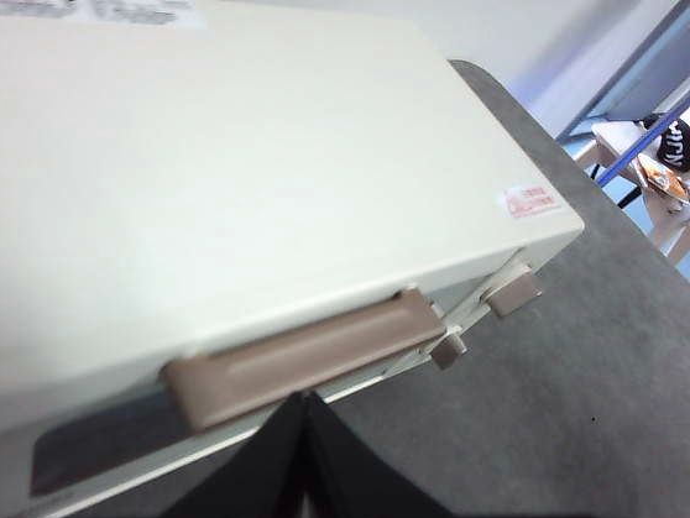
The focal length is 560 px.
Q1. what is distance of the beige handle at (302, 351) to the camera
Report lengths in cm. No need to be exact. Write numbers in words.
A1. Twenty-three centimetres

